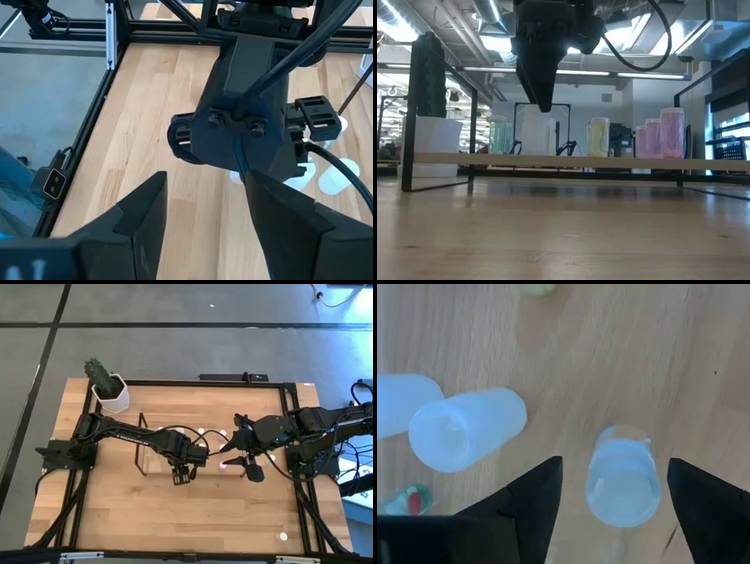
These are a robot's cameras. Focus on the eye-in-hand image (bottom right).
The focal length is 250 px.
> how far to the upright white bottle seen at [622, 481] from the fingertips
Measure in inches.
About 0.3 inches
